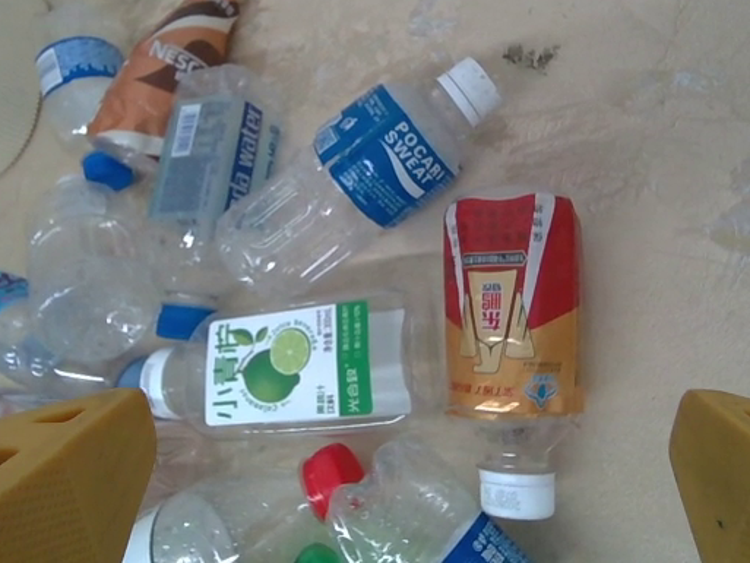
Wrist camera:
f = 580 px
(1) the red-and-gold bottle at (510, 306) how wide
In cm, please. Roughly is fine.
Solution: 5
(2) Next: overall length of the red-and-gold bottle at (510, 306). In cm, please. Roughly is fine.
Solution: 13
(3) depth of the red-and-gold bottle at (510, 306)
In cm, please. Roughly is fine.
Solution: 23
